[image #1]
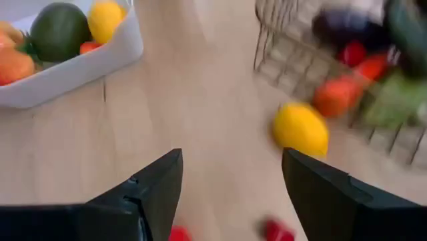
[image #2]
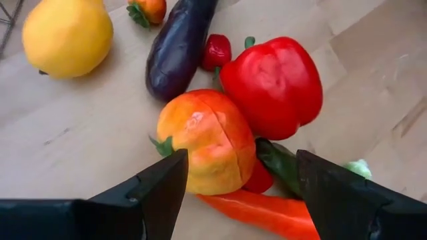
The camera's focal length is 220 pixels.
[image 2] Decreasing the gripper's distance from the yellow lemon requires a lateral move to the left.
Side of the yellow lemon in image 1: right.
